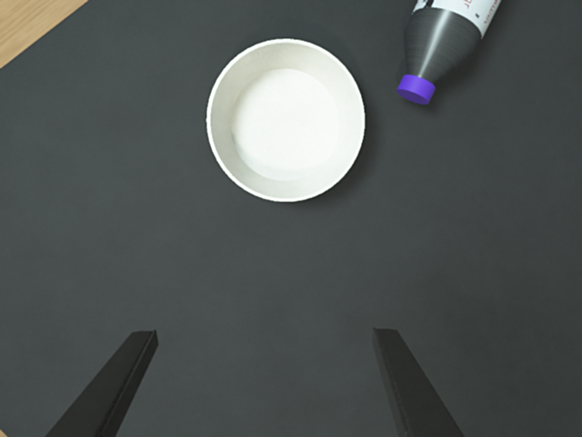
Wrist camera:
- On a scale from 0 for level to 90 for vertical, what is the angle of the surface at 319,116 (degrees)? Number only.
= 0
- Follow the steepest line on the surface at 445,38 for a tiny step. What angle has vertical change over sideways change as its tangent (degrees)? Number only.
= 31
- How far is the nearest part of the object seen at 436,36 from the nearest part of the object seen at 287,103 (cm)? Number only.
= 3.8
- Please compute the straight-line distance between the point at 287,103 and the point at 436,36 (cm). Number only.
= 13.7
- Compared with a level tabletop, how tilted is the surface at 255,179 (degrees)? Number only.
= 73
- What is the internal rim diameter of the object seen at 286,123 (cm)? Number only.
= 12.9
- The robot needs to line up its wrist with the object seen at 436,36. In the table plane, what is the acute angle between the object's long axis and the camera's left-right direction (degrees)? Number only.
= 66
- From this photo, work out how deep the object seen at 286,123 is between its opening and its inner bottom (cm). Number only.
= 4.3
